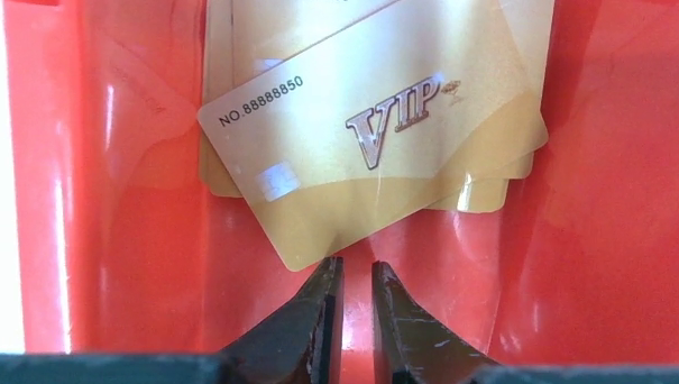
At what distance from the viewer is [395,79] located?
13.0cm

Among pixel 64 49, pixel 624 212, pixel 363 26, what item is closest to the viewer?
pixel 64 49

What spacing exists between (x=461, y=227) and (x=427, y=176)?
0.080ft

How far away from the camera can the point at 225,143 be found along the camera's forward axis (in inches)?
5.26

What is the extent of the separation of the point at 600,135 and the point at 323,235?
0.077 m

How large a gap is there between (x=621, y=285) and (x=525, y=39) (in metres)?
0.068

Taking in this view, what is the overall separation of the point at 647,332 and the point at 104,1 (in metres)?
0.122

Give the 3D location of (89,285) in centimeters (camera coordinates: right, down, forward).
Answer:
(-4.8, 1.8, 9.4)

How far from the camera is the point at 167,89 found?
11.6 centimetres

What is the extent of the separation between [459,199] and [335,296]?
0.156 ft

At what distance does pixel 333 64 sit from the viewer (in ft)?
0.424

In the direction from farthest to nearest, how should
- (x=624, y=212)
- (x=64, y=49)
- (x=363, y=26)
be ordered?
1. (x=363, y=26)
2. (x=624, y=212)
3. (x=64, y=49)

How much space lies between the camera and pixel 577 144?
124 mm

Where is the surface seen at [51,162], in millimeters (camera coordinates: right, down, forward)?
(-50, -5, 86)

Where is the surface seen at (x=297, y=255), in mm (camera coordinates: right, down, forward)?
(-12, 19, 144)

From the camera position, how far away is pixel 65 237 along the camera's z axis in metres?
0.089

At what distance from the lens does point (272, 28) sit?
0.128 metres

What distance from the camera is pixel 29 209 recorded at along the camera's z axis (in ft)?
0.291

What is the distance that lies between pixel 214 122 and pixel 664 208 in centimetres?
10.7

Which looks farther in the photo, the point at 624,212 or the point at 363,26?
the point at 363,26

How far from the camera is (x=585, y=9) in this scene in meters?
0.124

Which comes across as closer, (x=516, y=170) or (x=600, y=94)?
(x=600, y=94)

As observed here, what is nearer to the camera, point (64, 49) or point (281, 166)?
point (64, 49)
